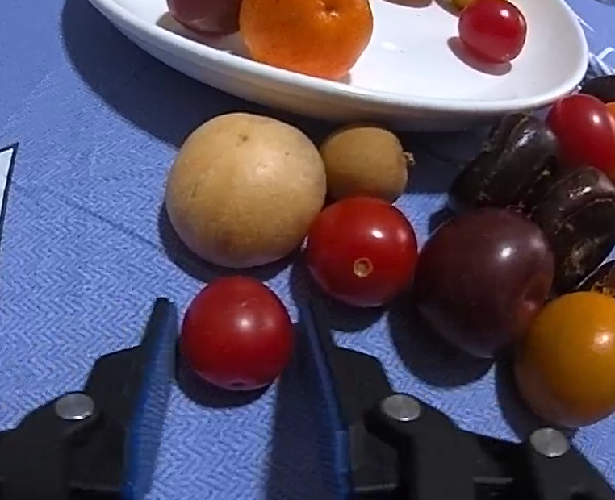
**depth check: the spot at pixel <4, 147> beyond the pale round fruit at <245, 200>?**
Yes

**Of the spot at pixel <80, 62> and the spot at pixel <299, 443>, which lies nearer to the camera?**
The spot at pixel <299, 443>

**Could you work out the distance between the spot at pixel <415, 284> and the spot at pixel <299, 443> (inches)?**
2.0 inches

**Between the red cherry tomato at <236, 333> and the spot at pixel <415, 284>, what's closest to the camera?**
The red cherry tomato at <236, 333>

**Does the spot at pixel <244, 352> or the spot at pixel <323, 55> sit farther from the camera?**
The spot at pixel <323, 55>

**Find the depth of the spot at pixel <186, 173>. Measure in inches.**
5.0 inches

**If I drew a straight line from the pale round fruit at <245, 200> to the red cherry tomato at <236, 333>, how long would it be (inches)?**
1.4 inches

